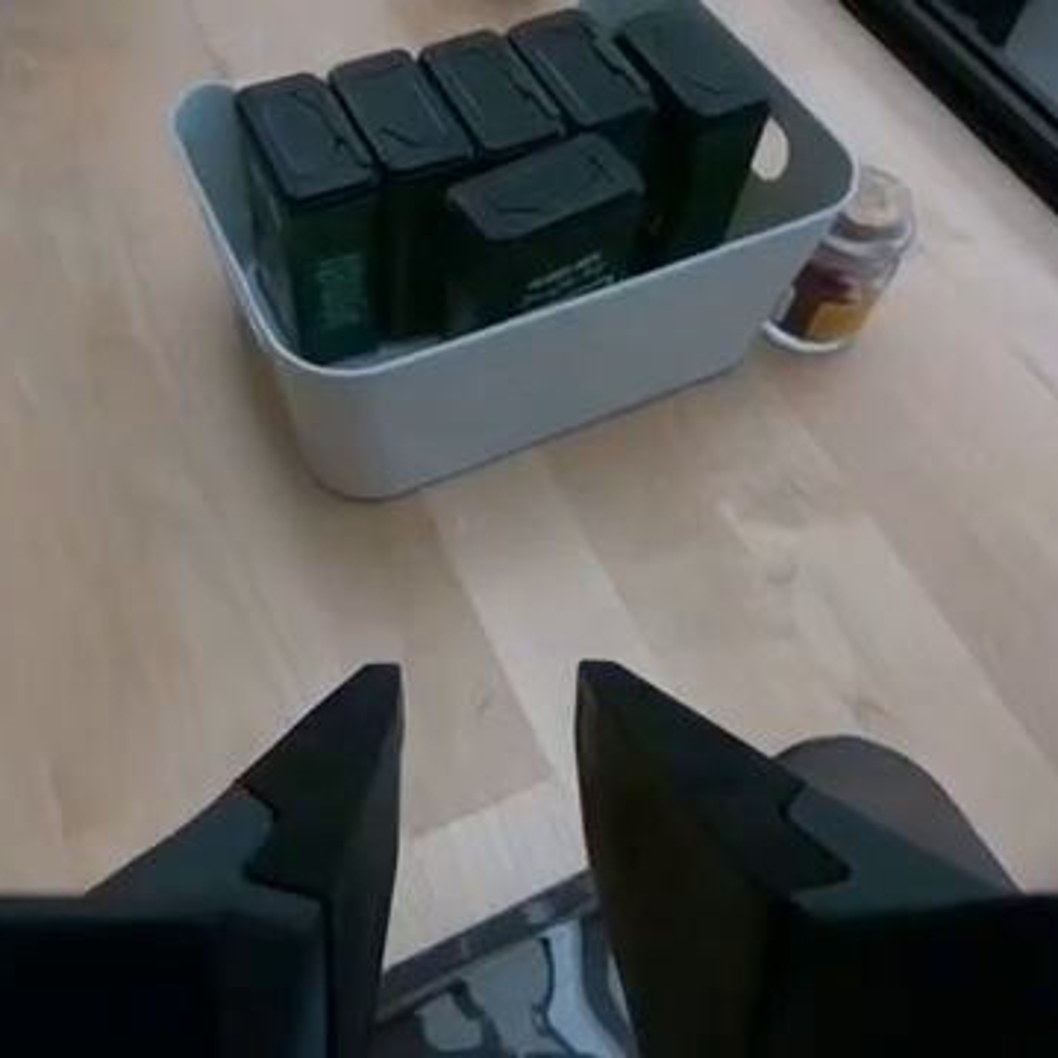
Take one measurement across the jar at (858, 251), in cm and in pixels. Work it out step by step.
Physical size ~ 6.5 cm
Opposite edges: (796, 351), (901, 185)
Apparent size = sqrt((901 - 796)**2 + (351 - 185)**2) = 196 px
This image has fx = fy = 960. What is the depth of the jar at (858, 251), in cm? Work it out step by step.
Distance = focal length * physical size / apparent size = 960 * 6.5 / 196 = 31.8 cm
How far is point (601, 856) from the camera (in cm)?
9.3
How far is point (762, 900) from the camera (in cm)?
6.1
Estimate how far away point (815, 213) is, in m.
0.28
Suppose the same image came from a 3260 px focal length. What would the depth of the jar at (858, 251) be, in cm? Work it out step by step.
Distance = focal length * physical size / apparent size = 3260 * 6.5 / 196 = 108.1 cm
